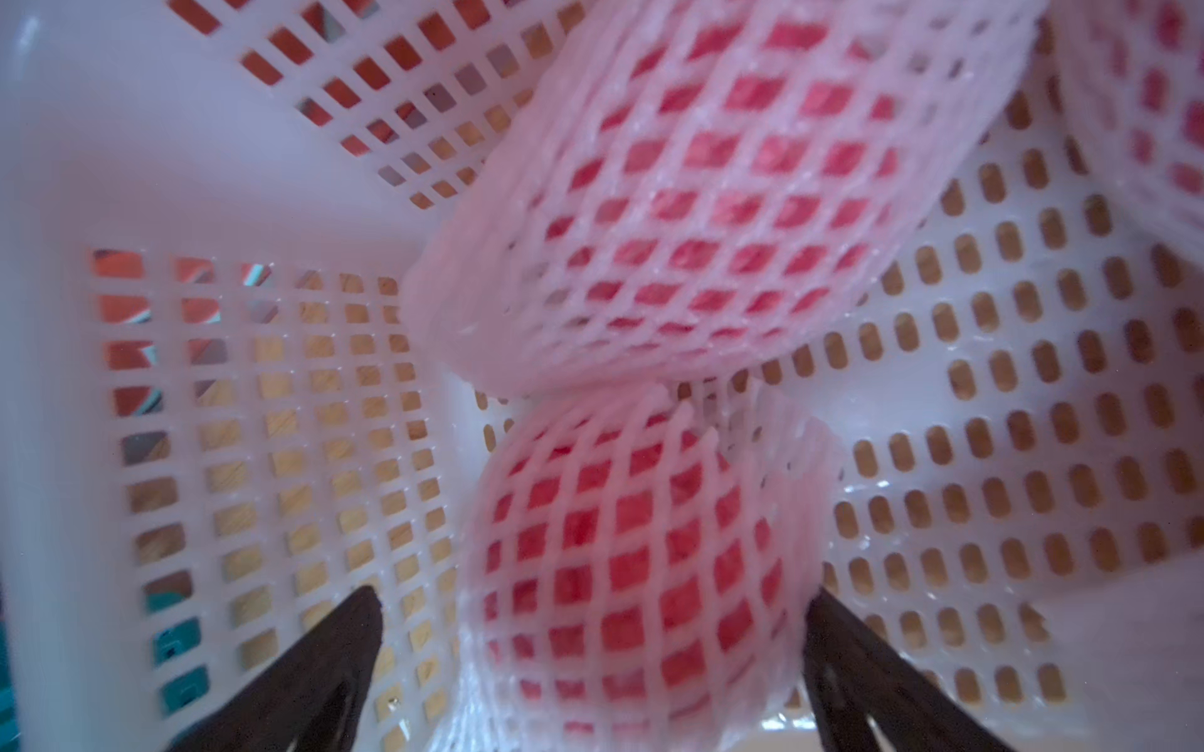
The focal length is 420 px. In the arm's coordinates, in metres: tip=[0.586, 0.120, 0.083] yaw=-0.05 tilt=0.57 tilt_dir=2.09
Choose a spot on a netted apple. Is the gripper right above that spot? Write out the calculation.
Netted apple: at (625, 572)
Where the gripper would land: (591, 607)
Offset right in the image: about 0.009 m
Offset up in the image: about 0.012 m
Image right, in the arm's axes = (cos(yaw), sin(yaw)) = (cos(-0.05), sin(-0.05)) = (0.999, -0.050)
Image up, in the arm's axes = (-sin(yaw), cos(yaw)) = (0.050, 0.999)
Move = offset right * image right + offset up * image up = 0.009 * (0.999, -0.050) + 0.012 * (0.050, 0.999) = (0.010, 0.012) m
Goal = tip + move = (0.586, 0.120) + (0.010, 0.012) = (0.596, 0.132) m
Distance to move = sqrt(0.010^2 + 0.012^2) = 0.016 m
Lined up (within 0.02 m)? 0.016 < 0.02, so yes
